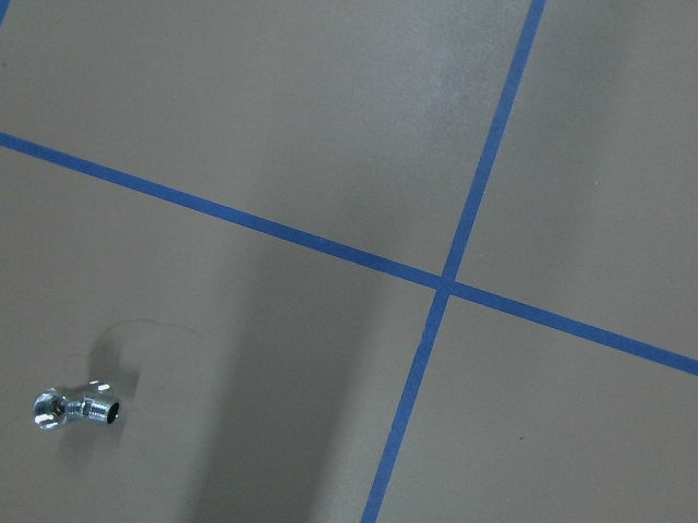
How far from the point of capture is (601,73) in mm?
367

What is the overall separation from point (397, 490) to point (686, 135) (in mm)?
328

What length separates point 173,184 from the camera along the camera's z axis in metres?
0.381

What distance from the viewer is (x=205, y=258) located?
37.5 cm

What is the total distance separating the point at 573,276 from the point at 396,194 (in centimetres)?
13.9

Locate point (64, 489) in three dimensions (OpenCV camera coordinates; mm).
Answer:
(-210, 170, 369)

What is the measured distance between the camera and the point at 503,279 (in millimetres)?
361

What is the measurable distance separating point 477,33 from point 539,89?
63 mm

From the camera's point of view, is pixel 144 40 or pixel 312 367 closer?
pixel 312 367

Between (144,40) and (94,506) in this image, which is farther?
(144,40)

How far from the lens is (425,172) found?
1.213 feet

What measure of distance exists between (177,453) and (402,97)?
12.22 inches

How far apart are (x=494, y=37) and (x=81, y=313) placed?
1.220 feet

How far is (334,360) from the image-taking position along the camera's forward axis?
0.364 meters

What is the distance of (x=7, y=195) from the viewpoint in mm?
389

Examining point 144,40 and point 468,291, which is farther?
point 144,40

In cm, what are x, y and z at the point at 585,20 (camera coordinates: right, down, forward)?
(17.4, -17.7, 37.0)

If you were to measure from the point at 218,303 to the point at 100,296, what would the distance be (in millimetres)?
90

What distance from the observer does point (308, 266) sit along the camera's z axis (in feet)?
1.215

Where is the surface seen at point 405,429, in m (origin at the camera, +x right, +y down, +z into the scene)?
(0.040, 0.121, 0.358)

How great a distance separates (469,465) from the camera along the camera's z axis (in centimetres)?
35.3
